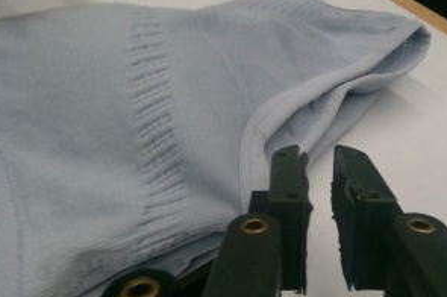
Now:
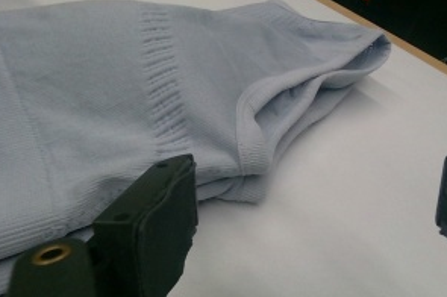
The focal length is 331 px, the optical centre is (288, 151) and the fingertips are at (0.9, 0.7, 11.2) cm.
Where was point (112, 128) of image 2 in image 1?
[97, 173]
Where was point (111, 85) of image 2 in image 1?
[94, 121]
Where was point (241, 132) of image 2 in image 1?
[246, 175]
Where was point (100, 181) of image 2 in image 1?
[75, 255]
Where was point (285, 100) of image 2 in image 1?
[303, 116]
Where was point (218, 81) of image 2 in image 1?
[221, 107]
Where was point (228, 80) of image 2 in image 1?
[234, 104]
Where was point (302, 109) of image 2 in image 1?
[322, 129]
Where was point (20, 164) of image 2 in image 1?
out of view
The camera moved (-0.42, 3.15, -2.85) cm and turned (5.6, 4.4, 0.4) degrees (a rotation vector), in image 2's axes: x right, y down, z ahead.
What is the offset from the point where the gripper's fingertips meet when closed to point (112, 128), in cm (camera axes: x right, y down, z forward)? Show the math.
Match in image 1: (97, 173)
Lens distortion: small
Corrected for the turn = (97, 173) rotated by (-5.6, -4.4, -0.4) degrees = (59, 209)
Shift in y = 209 - 128 = 81 px
Pixels from centre = 209 - 151 = 58 px
Depth = (focal length * move down - pixels from centre * move ahead) / shift = (331 * 3.15 - 58 * (-2.85)) / 81 = (1042.65 - (-165.3)) / 81 = 1207.95 / 81 = 14.9 cm
Right of the camera = (x - centre x) * depth / focal length = (112 - 288) * 14.9 / 331 = -7.9 cm
Down from the camera = (y - centre y) * depth / focal length = (128 - 151) * 14.9 / 331 = -1.0 cm
From the fingertips = (right, down, depth) - fingertips = (-7.9, -1.0, 14.9) - (0.9, 0.7, 11.2) = (-8.8, -1.7, 3.7) cm
Between the fingers? no
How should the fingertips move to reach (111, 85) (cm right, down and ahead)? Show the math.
Match in image 1: (94, 121)
Lens distortion: small
Corrected for the turn = (94, 121) rotated by (-5.6, -4.4, -0.4) degrees = (59, 154)
Shift in y = 154 - 85 = 69 px
Pixels from centre = 154 - 151 = 3 px
Depth = (focal length * move down - pixels from centre * move ahead) / shift = (331 * 3.15 - 3 * (-2.85)) / 69 = (1042.65 - (-8.55)) / 69 = 1051.2 / 69 = 15.2 cm
Right of the camera = (x - centre x) * depth / focal length = (111 - 288) * 15.2 / 331 = -8.1 cm
Down from the camera = (y - centre y) * depth / focal length = (85 - 151) * 15.2 / 331 = -3.0 cm
From the fingertips = (right, down, depth) - fingertips = (-8.1, -3.0, 15.2) - (0.9, 0.7, 11.2) = (-9.0, -3.7, 4.0) cm
Between the fingers? no
